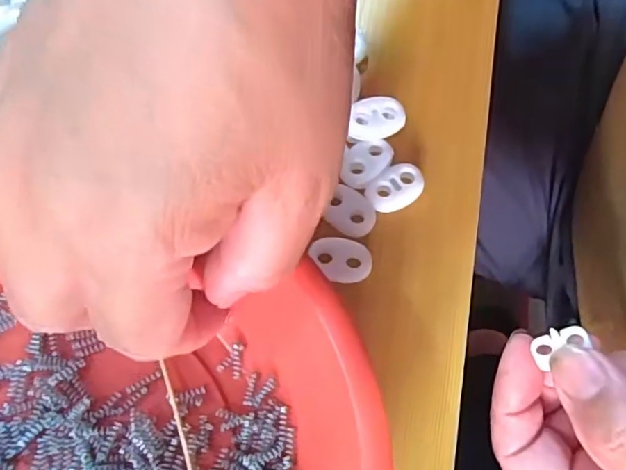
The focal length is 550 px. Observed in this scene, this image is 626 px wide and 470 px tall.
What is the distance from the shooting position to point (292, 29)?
106 millimetres

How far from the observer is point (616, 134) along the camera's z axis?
254 mm

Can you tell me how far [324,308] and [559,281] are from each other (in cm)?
20.1

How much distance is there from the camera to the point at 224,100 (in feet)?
0.346

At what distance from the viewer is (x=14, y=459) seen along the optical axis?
0.170 metres

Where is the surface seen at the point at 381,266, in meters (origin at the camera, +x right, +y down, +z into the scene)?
(0.024, 0.011, 0.191)

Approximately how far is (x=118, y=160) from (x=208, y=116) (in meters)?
0.019

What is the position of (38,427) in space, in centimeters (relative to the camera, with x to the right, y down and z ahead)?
(-8.4, 5.9, 17.3)

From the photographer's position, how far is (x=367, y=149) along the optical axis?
204mm

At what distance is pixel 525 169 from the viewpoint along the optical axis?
11.92 inches

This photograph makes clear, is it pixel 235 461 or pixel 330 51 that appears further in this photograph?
pixel 235 461

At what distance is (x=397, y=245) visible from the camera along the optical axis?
196mm

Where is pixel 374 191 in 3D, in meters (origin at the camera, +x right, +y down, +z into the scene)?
(0.022, -0.016, 0.200)

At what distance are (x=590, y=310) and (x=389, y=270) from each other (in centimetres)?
13.0

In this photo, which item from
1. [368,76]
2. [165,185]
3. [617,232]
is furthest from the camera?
[617,232]

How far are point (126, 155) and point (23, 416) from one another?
0.371 feet

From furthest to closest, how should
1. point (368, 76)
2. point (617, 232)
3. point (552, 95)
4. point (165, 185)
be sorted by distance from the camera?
point (552, 95) → point (617, 232) → point (368, 76) → point (165, 185)

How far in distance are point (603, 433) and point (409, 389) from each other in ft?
0.190

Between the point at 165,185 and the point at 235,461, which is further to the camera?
the point at 235,461

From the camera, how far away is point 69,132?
0.358 feet

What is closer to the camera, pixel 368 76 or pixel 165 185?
pixel 165 185

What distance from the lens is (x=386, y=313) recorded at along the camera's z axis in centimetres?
18.5
